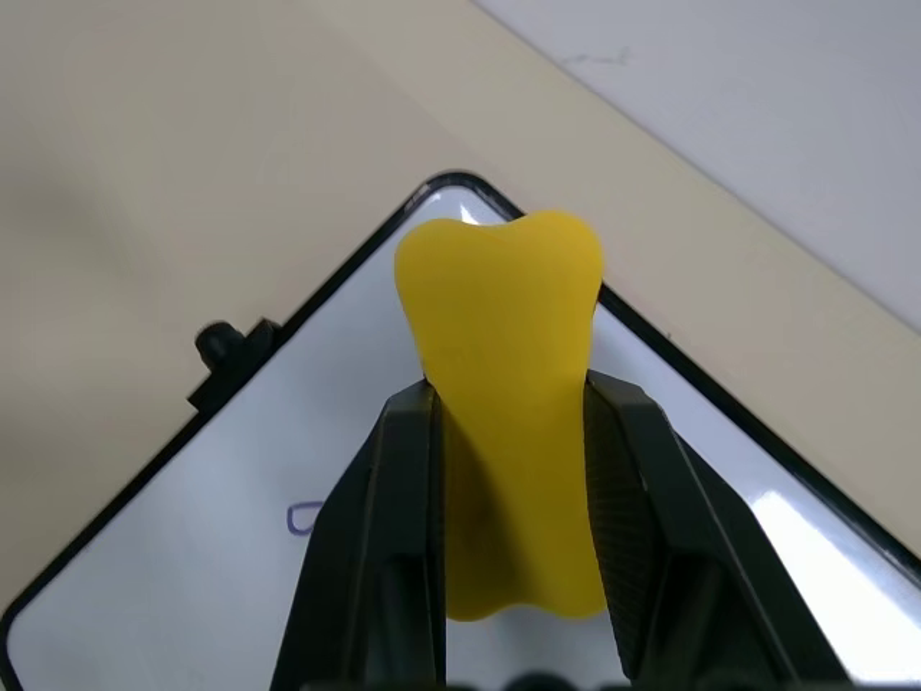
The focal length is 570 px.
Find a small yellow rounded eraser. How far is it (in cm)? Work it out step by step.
Position in the image: (505, 402)
Opposite edges: (496, 225), (510, 606)
Size in the image = sqrt((510 - 496)**2 + (606 - 225)**2) = 381 px
True size ~ 6.3 cm
Distance = focal length * true size / size in the image = 570 * 6.3 / 381 = 9.4 cm
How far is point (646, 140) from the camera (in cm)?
16.1
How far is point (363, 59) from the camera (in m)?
0.18
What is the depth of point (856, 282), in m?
0.14
